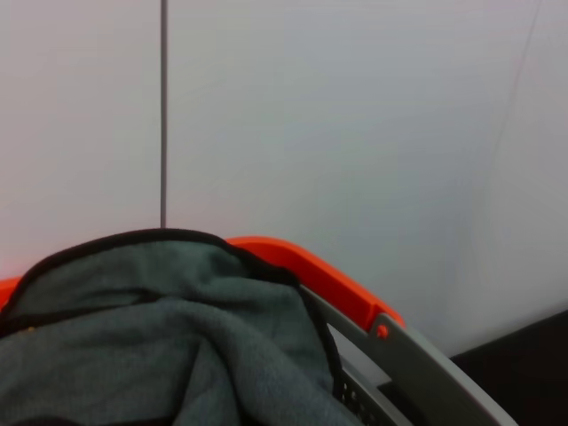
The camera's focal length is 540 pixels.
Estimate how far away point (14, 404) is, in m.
0.28
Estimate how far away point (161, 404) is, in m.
0.30
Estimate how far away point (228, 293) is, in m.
0.37
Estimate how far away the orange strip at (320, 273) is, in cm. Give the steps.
True span ~ 2.4 cm
Edge pixels: (311, 289), (328, 263)
Span in pixels = sqrt((328 - 311)**2 + (289 - 263)**2) = 31 px
Depth = focal length * true span / span in pixels = 540 * 2.4 / 31 = 41.8 cm
